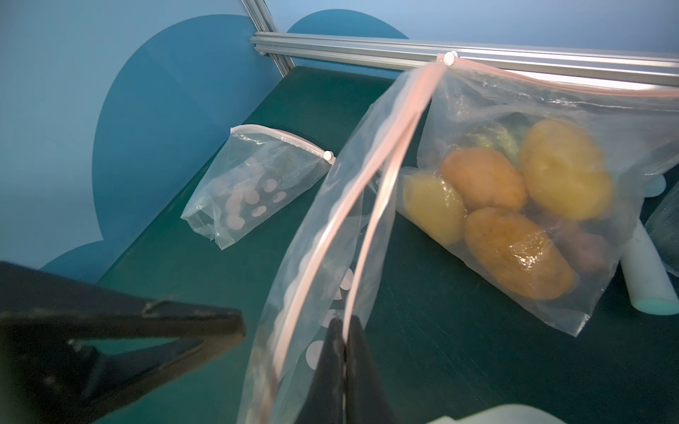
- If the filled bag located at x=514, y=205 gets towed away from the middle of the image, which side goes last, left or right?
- left
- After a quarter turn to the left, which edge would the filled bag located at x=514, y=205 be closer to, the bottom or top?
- top
